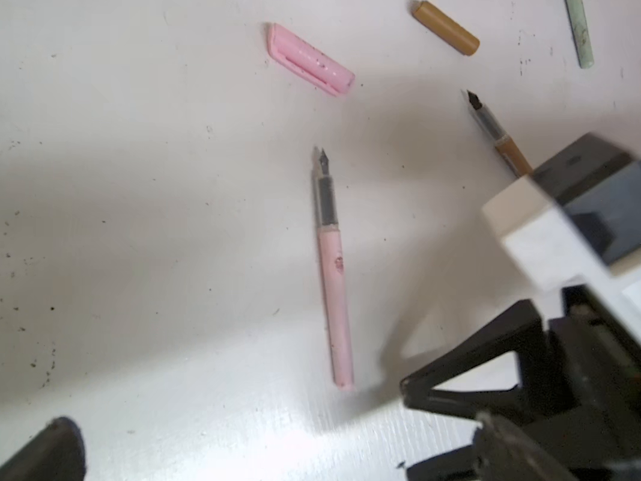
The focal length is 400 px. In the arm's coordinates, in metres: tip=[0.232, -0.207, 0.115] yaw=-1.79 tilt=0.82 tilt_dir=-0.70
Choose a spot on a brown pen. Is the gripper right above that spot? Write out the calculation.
Brown pen: pixel (494, 131)
Where the gripper would land: (177, 383)
Gap right in the picture ≈ 0.224 m
Gap up in the picture ≈ 0.153 m
Picture right, in the arm's axes = (cos(yaw), sin(yaw)) = (cos(-1.79), sin(-1.79)) = (-0.217, -0.976)
Picture up, in the arm's axes = (-sin(yaw), cos(yaw)) = (0.976, -0.217)
Move = gap right × picture right + gap up × picture up = 0.224 × (-0.217, -0.976) + 0.153 × (0.976, -0.217) = (0.101, -0.252) m
New position = tip + move = (0.232, -0.207) + (0.101, -0.252) = (0.333, -0.459) m
Length of the move = √(0.101² + (-0.252)²) = 0.271 m
Lined up (within 0.02 m)? 0.271 ≥ 0.02, so no
